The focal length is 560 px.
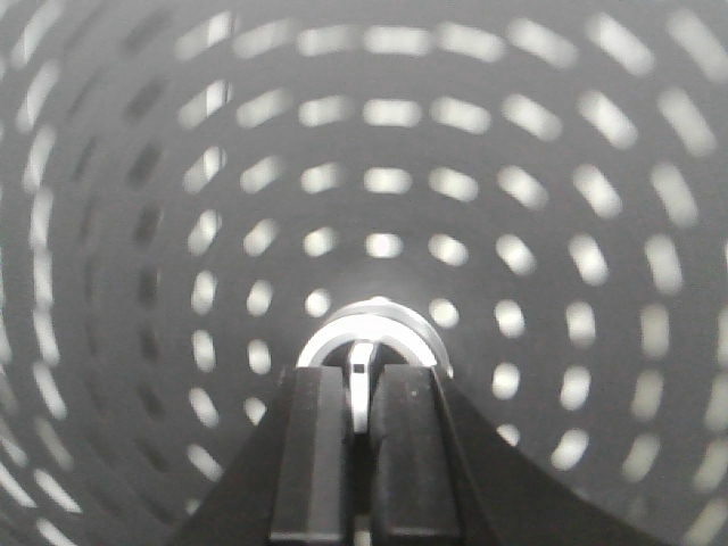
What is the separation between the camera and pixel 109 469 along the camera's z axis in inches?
5.92

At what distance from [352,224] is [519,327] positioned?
4.7cm

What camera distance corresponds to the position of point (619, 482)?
0.434 feet

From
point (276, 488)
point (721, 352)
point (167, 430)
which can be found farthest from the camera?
point (167, 430)

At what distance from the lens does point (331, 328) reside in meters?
0.130

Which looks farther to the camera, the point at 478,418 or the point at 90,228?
the point at 90,228

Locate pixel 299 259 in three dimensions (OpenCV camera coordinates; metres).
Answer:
(-0.015, 0.001, 0.138)

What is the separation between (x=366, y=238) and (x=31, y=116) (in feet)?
0.277

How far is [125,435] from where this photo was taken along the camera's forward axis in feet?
0.486

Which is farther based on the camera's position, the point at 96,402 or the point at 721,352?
the point at 96,402

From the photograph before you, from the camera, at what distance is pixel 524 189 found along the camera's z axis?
12.7 centimetres

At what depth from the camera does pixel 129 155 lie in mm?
135

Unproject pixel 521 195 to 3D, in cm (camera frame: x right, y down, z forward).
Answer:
(3.6, -1.3, 12.7)

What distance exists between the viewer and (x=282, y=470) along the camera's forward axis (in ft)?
0.249

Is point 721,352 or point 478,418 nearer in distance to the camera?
point 478,418

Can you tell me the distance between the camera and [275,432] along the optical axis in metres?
0.085

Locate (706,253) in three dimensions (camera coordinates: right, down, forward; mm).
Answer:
(73, 0, 121)

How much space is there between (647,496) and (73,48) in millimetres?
168

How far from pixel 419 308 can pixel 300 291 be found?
0.030m

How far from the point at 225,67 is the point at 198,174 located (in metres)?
0.026

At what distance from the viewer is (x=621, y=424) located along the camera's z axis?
131mm

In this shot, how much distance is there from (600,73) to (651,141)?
0.059 feet

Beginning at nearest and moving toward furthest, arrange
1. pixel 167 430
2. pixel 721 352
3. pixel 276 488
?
pixel 276 488 → pixel 721 352 → pixel 167 430
